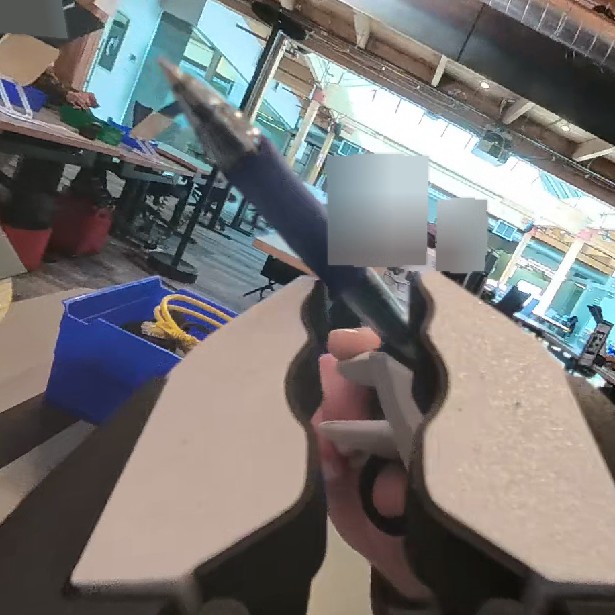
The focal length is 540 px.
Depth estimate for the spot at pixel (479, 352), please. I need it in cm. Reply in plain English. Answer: The spot at pixel (479, 352) has a depth from the camera of 9.5 cm.
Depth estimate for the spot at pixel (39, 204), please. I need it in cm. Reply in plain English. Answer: The spot at pixel (39, 204) has a depth from the camera of 268.9 cm.
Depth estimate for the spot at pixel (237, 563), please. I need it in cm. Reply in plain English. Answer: The spot at pixel (237, 563) has a depth from the camera of 6.6 cm.
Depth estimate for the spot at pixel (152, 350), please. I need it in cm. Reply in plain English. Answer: The spot at pixel (152, 350) has a depth from the camera of 49.5 cm.
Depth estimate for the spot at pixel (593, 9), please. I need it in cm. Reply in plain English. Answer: The spot at pixel (593, 9) has a depth from the camera of 352.9 cm.
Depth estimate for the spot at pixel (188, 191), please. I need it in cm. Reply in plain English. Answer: The spot at pixel (188, 191) has a depth from the camera of 514.3 cm.
